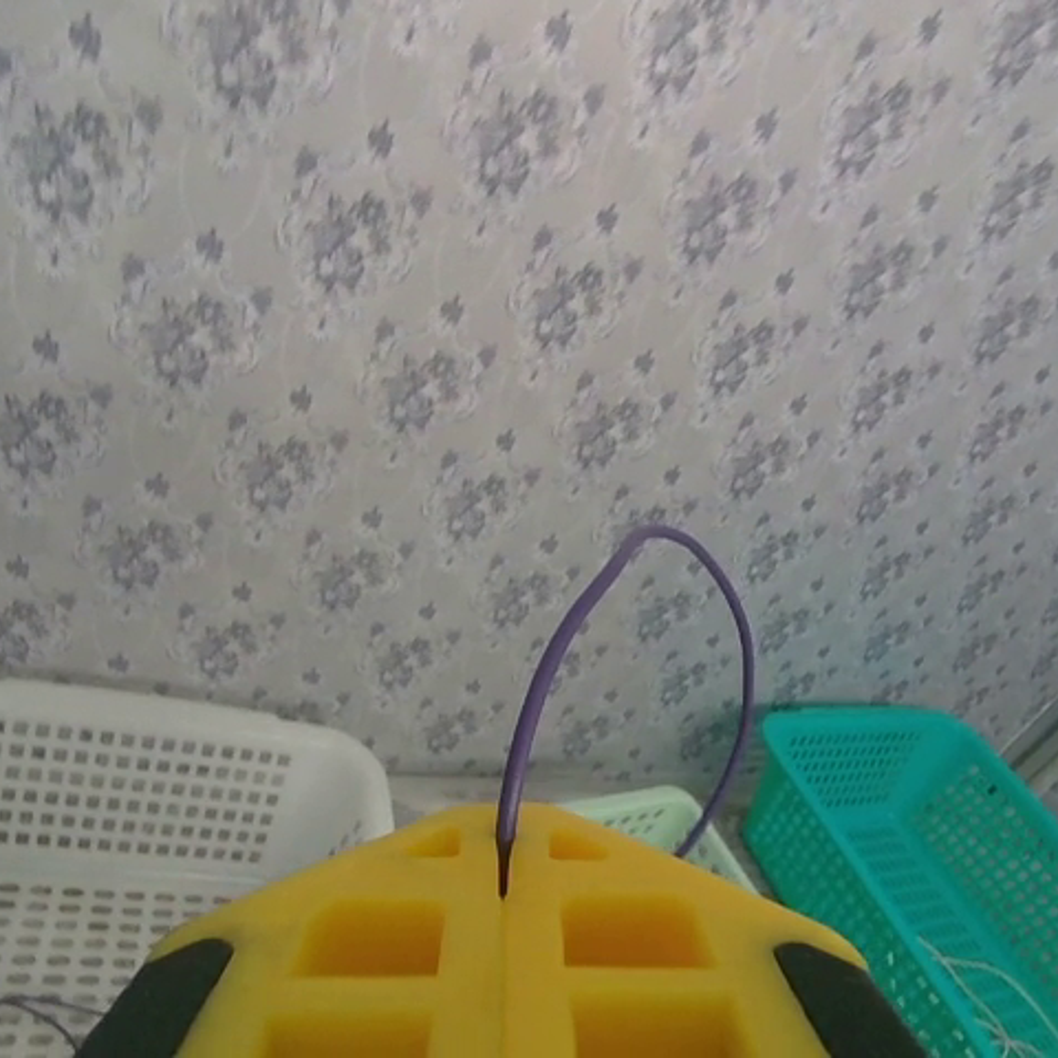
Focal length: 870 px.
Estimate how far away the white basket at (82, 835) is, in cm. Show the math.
True size ~ 15.5 cm
Opposite edges: (82, 688), (82, 1003)
Size in the image = 1003 - 688 = 315 px
Depth = focal length * true size / size in the image = 870 * 15.5 / 315 = 42.8 cm
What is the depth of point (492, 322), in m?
0.436
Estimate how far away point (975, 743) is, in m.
0.754
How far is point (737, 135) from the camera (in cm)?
41.0
